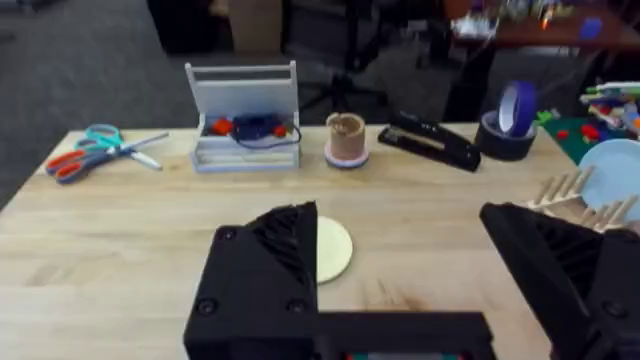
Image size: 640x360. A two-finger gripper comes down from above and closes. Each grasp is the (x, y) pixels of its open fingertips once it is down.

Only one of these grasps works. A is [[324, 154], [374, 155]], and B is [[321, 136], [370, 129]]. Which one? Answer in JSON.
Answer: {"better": "B", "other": "slips"}

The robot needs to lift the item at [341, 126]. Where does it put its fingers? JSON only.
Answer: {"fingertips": [[322, 130], [370, 132]]}

